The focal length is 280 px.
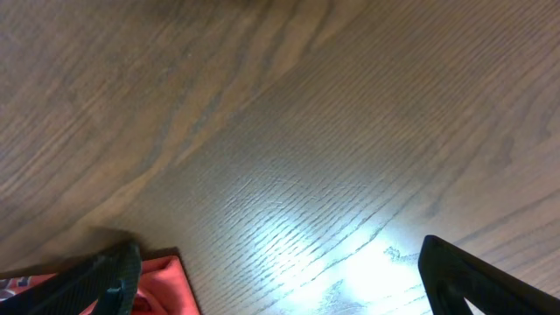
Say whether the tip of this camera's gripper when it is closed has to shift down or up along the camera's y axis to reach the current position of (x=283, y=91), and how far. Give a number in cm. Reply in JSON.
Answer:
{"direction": "up", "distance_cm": 8.9}

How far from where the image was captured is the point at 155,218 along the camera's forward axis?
0.865 ft

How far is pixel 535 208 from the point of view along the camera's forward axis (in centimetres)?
25.1

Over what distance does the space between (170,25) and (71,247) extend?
0.229 meters

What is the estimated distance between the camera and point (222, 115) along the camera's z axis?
0.794 ft

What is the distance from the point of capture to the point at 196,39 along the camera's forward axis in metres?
0.230

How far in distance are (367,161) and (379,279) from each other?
0.117m

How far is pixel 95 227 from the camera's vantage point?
26.7cm

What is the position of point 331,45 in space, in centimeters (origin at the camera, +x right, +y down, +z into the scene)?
(4.3, -8.9, 22.8)

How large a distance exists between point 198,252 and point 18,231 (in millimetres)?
175

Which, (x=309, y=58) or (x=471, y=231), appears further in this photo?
(x=471, y=231)

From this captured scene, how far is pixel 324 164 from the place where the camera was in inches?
9.76

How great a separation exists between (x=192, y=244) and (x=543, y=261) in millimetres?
328

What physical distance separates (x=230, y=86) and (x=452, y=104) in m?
0.185

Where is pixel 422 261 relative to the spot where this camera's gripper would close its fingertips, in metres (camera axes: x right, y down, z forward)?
(0.049, 0.001, 0.000)

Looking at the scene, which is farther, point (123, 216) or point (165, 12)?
point (123, 216)

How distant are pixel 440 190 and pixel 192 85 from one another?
233mm

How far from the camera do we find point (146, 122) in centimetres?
24.5

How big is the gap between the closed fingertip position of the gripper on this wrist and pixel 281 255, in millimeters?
183

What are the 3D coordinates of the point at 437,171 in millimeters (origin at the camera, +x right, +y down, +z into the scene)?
(139, 13, 246)

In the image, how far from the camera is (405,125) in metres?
0.239

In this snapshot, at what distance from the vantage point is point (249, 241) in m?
0.265

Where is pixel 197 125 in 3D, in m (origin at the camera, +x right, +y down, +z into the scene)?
(-0.069, -0.026, 0.244)

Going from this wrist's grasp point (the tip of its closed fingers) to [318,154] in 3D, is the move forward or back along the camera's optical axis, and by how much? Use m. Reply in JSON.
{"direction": "forward", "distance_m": 0.152}

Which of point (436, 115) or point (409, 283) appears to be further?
point (409, 283)
